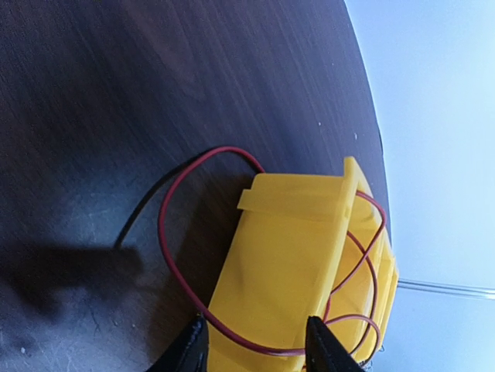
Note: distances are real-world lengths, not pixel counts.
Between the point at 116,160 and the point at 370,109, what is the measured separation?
498 millimetres

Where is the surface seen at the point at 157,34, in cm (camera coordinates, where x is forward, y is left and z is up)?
(12.4, 5.6, 9.1)

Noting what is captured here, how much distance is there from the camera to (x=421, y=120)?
48.9 cm

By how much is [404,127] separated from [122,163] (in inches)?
23.49

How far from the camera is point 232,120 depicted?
17.6 centimetres

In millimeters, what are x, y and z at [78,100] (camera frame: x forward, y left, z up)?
(96, 81, 43)

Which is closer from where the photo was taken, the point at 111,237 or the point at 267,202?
the point at 111,237

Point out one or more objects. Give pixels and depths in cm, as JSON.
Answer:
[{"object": "bin wall", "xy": [286, 256], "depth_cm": 14.2}]

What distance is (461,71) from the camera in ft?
1.21

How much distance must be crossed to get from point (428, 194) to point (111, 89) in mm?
739

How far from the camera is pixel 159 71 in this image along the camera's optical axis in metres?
0.13

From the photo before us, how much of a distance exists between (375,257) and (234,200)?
13.5 centimetres

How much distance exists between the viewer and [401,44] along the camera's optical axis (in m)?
0.41

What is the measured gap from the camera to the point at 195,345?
71 millimetres

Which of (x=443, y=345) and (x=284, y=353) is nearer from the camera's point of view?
(x=284, y=353)

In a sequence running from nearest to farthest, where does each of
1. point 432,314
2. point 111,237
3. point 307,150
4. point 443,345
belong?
point 111,237 < point 307,150 < point 443,345 < point 432,314

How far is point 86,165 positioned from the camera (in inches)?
4.04

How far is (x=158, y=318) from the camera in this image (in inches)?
5.26
